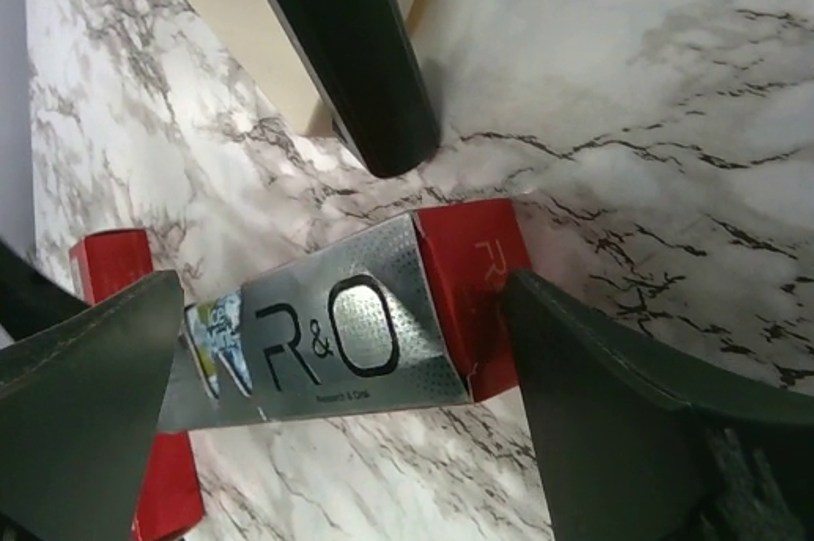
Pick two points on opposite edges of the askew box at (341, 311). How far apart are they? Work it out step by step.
Real span ≈ 4.5 cm
Opposite edges: (335, 244), (351, 412)
Span in the image = sqrt((351 - 335)^2 + (412 - 244)^2) = 169 px
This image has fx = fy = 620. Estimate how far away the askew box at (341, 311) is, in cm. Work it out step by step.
Depth = focal length * real span / span in the image = 620 * 4.5 / 169 = 16.5 cm
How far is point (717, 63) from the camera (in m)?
0.126
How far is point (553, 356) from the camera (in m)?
0.111
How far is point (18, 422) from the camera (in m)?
0.079
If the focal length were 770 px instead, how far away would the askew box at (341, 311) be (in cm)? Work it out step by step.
Depth = focal length * real span / span in the image = 770 * 4.5 / 169 = 20.5 cm
